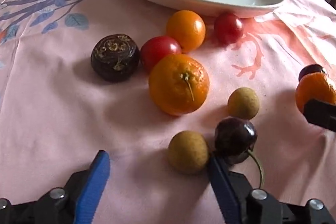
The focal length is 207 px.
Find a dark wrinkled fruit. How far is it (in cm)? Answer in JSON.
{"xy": [114, 57], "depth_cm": 14.8}
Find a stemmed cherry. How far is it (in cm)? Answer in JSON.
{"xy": [234, 140], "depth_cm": 10.8}
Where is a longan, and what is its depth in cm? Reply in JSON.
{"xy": [187, 152], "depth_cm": 10.9}
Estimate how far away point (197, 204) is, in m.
0.107
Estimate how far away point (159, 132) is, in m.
0.135
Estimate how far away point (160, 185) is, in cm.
11.3
